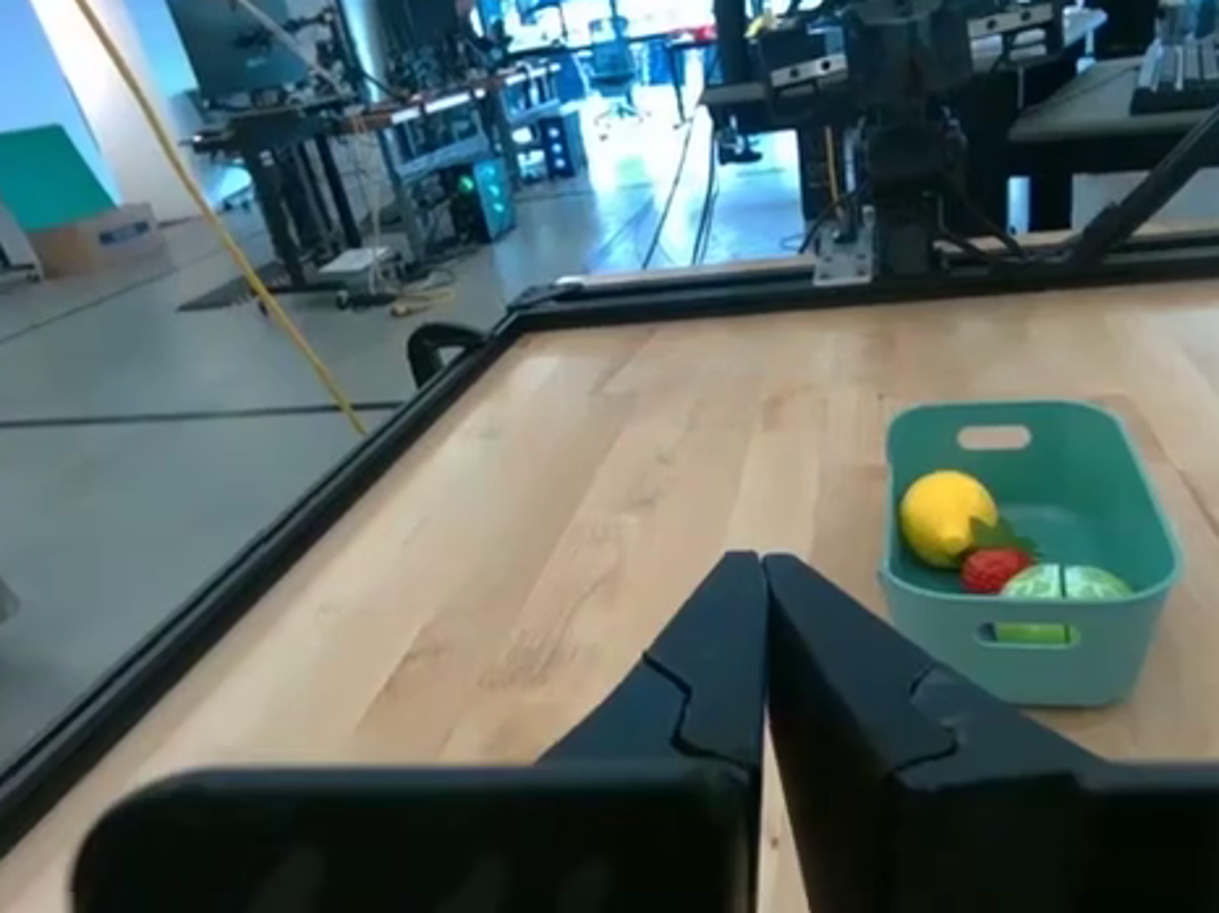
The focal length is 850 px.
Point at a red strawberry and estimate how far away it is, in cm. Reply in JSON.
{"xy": [992, 563], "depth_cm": 34.5}
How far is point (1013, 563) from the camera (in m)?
0.341
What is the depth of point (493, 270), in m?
3.764
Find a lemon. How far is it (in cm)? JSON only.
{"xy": [948, 503], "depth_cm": 37.0}
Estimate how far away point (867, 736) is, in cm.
6.4
